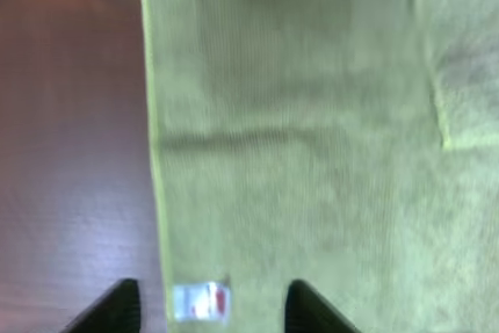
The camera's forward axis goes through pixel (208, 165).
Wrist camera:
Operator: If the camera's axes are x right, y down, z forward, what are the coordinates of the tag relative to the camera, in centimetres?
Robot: (-0.5, 8.4, 23.1)
